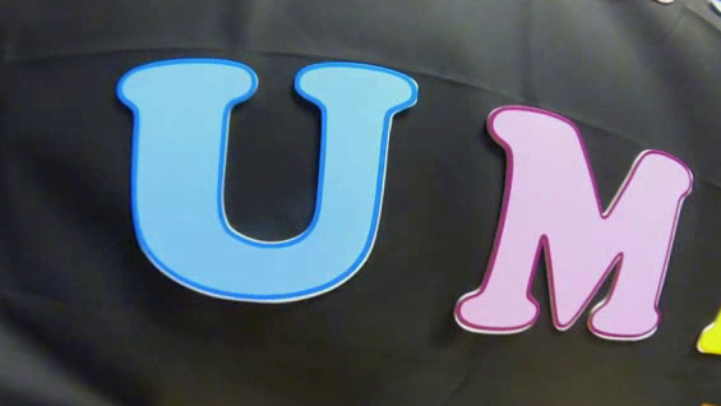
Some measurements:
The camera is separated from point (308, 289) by 46.4 centimetres.
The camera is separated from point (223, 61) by 44.4 centimetres.
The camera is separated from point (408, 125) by 46.9 centimetres.
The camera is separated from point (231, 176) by 45.8 centimetres.
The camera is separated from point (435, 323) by 48.4 centimetres.
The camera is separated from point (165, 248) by 44.9 centimetres.
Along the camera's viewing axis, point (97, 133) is 43.8 centimetres out.
